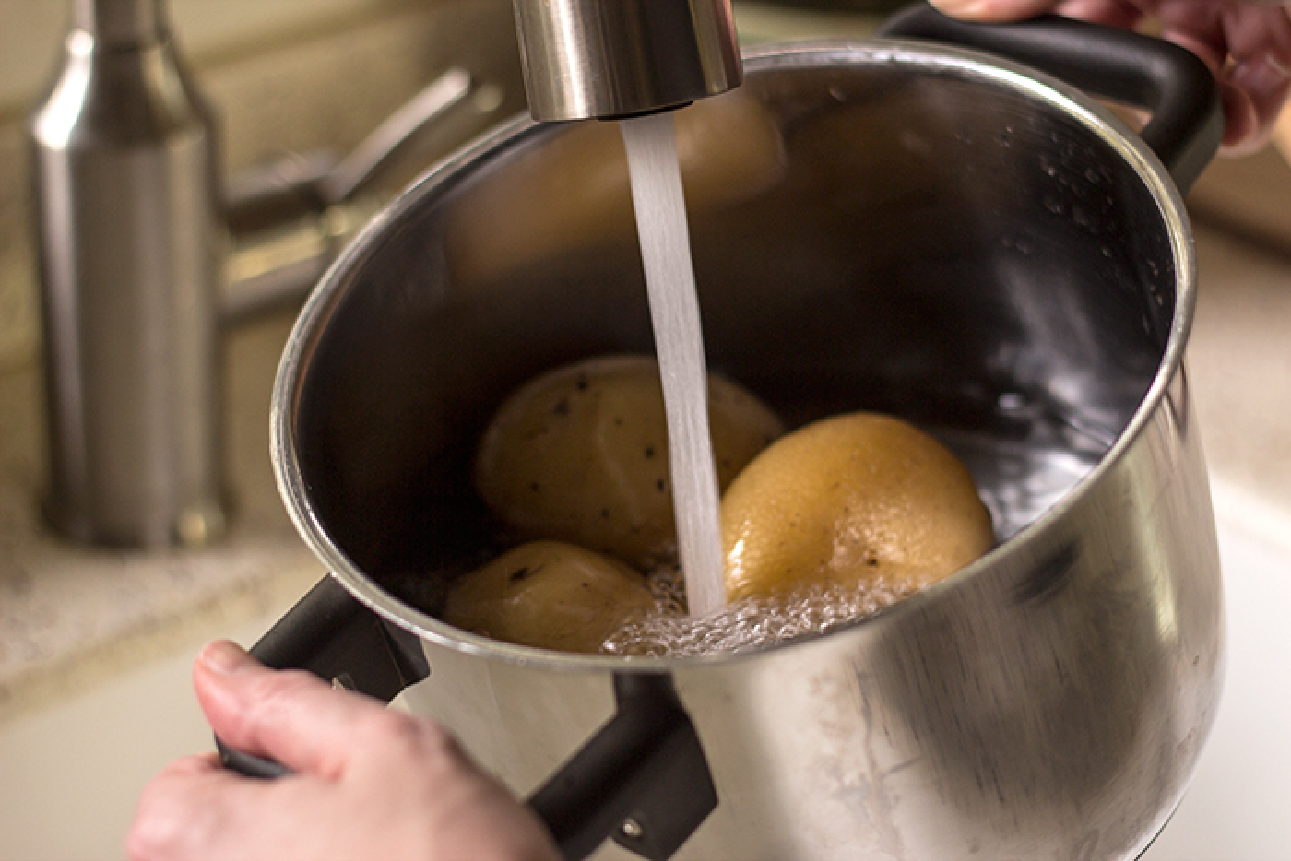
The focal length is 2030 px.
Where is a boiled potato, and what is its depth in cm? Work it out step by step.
Pixel: (605, 456)
Edges: (476, 482), (779, 423)
Apparent size = √((779 - 476)² + (482 - 423)²) = 309 px
Real size ≈ 8.6 cm
Depth = focal length · real size / apparent size = 2030 · 8.6 / 309 = 56.5 cm
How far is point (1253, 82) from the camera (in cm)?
62.2
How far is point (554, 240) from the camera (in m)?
0.557
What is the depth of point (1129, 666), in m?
0.427
